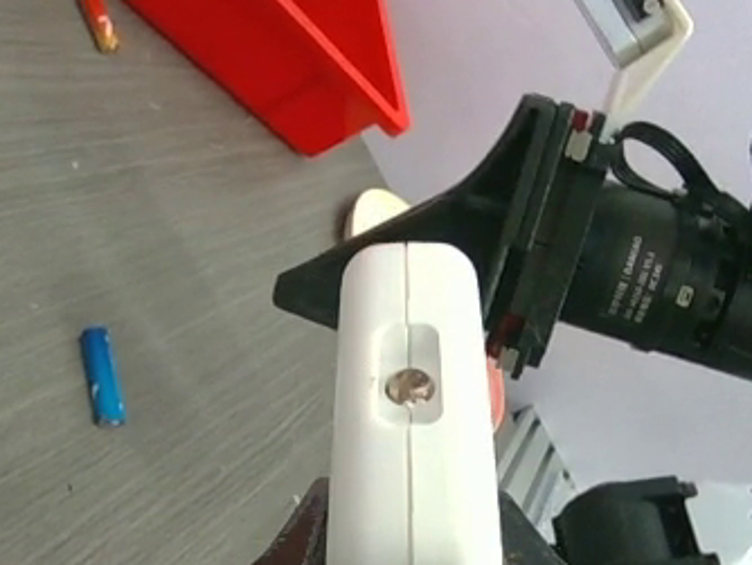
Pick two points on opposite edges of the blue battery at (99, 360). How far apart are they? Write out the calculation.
Actual size ≈ 4.3 cm
Opposite edges: (94, 326), (111, 424)
Apparent size = √((111 - 94)² + (424 - 326)²) = 99 px
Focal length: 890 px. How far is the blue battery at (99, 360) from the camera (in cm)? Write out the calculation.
Depth = focal length × actual size / apparent size = 890 × 4.3 / 99 = 38.7 cm
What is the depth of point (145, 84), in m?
0.488
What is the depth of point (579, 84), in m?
0.735
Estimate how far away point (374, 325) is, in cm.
10.0
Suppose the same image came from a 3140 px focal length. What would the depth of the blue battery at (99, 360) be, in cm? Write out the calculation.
Depth = focal length × actual size / apparent size = 3140 × 4.3 / 99 = 136.4 cm
